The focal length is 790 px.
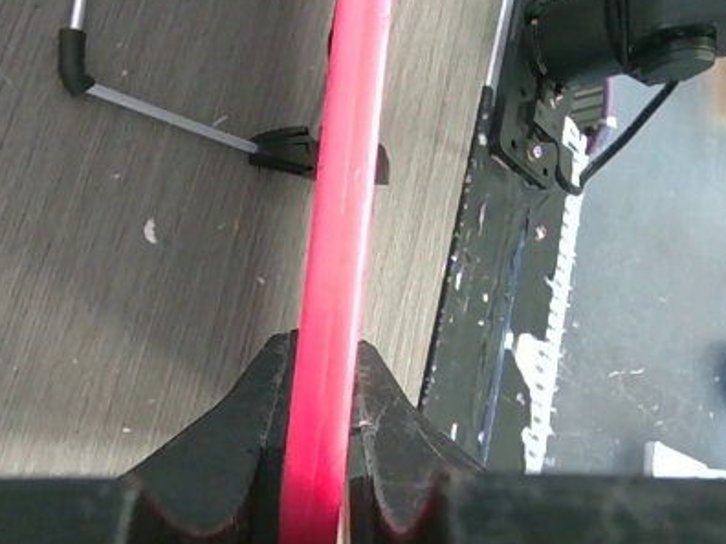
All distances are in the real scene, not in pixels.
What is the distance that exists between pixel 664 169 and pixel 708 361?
0.187 m

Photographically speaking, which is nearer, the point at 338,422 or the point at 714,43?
the point at 338,422

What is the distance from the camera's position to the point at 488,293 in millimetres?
506

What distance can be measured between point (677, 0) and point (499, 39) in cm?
12.0

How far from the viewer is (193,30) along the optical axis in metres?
0.357

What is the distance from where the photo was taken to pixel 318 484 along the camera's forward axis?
8.7 centimetres

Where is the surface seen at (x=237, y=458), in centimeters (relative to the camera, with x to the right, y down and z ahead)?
(-1.4, 2.1, 8.7)

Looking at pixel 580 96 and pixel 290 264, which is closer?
pixel 290 264

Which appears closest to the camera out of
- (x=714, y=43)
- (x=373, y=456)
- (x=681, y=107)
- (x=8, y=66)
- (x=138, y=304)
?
(x=373, y=456)

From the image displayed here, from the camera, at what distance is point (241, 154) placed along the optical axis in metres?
0.372

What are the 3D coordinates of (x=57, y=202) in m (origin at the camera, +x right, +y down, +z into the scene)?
(-0.120, -0.027, 0.304)

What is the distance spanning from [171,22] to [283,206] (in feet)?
0.329

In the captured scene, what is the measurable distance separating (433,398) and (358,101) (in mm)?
380

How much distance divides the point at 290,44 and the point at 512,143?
185mm

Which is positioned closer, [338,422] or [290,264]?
[338,422]

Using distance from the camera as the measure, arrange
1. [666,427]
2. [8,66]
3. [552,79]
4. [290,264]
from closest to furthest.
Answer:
1. [8,66]
2. [290,264]
3. [552,79]
4. [666,427]

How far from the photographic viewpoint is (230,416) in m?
0.101

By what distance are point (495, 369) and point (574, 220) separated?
0.149 meters

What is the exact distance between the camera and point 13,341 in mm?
289

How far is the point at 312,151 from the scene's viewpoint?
39.2 cm

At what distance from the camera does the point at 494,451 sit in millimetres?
496

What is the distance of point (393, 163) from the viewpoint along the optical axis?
1.479ft

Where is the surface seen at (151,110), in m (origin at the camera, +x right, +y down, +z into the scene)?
(-0.091, -0.070, 0.336)
